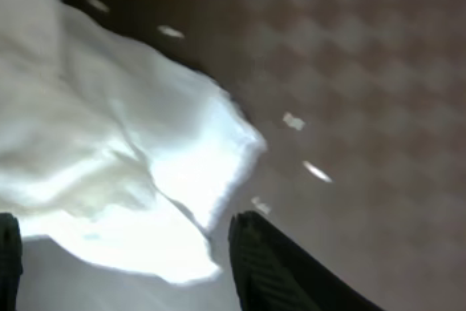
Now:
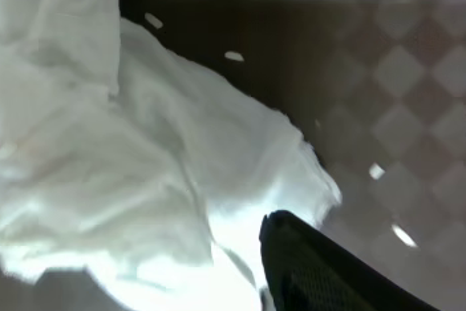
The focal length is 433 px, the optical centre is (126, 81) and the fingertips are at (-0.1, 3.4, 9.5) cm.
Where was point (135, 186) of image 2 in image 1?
[87, 157]
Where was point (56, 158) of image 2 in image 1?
[11, 138]
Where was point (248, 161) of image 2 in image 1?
[185, 121]
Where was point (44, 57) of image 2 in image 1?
out of view
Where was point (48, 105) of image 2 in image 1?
[1, 89]
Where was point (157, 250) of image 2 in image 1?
[111, 209]
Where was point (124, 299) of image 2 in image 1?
[86, 257]
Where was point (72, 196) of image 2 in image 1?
[30, 172]
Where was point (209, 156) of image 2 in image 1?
[151, 120]
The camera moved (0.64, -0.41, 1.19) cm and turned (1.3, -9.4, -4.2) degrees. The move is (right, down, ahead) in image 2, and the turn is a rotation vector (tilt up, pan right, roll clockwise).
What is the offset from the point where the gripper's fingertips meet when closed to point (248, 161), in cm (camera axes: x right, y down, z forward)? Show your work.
In image 1: (185, 121)
Lens distortion: small
Without the rotation = (185, 121) rotated by (-1.3, 9.4, 4.2) degrees = (256, 140)
Disparity in y = 140 − 161 = -21 px
Pixels from centre = 140 − 81 = 59 px
Depth = (focal length × move down − pixels from centre × move ahead) / disparity = (433 × (-0.41) − 59 × 1.19) / (-21) = (-177.53 − 70.21) / (-21) = -247.74 / (-21) = 11.8 cm
Right of the camera = (x − centre x) × depth / focal length = (248 − 126) × 11.8 / 433 = 3.3 cm
Down from the camera = (y − centre y) × depth / focal length = (161 − 81) × 11.8 / 433 = 2.2 cm
From the fingertips = (right, down, depth) − fingertips = (3.3, 2.2, 11.8) − (-0.1, 3.4, 9.5) = (3.4, -1.2, 2.3) cm
Would closing now pinch that exact spot? no
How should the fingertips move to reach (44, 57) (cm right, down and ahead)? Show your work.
In image 1: out of view, so can't triangulate
Depth ≈ 11.9 cm
Right of the camera = (x − centre x) × depth / focal length = (44 − 126) × 11.9 / 433 = -2.3 cm
Down from the camera = (y − centre y) × depth / focal length = (57 − 81) × 11.9 / 433 = -0.7 cm
From the fingertips = (right, down, depth) − fingertips = (-2.3, -0.7, 11.9) − (-0.1, 3.4, 9.5) = (-2.2, -4.1, 2.4) cm
Would closing now pinch that exact spot? no
